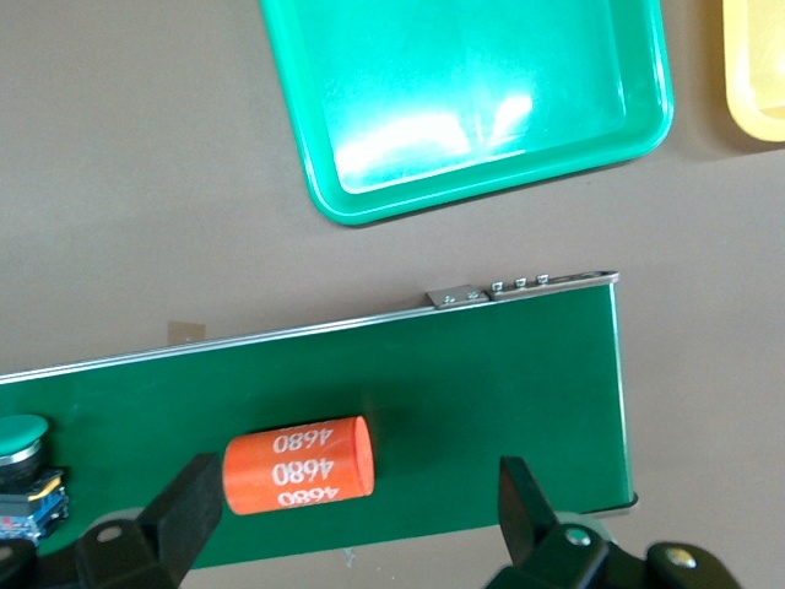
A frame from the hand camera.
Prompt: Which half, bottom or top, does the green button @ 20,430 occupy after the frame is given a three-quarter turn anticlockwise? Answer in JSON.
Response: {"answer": "top"}

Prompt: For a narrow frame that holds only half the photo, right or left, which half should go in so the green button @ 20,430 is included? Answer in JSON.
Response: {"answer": "left"}

